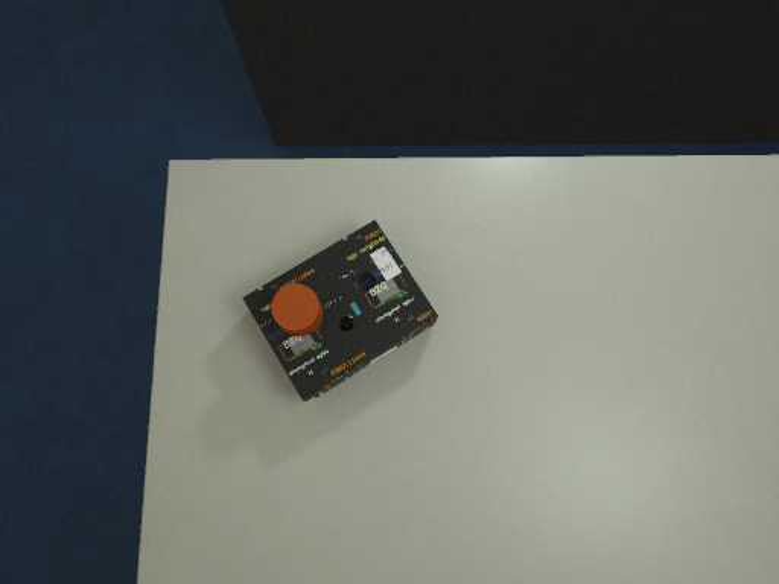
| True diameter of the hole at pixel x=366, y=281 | 0.7 in |
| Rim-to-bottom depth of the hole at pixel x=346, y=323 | 1.1 in |
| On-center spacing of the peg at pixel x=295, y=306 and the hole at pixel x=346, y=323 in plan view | 1.7 in |
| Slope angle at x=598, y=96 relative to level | 90 deg |
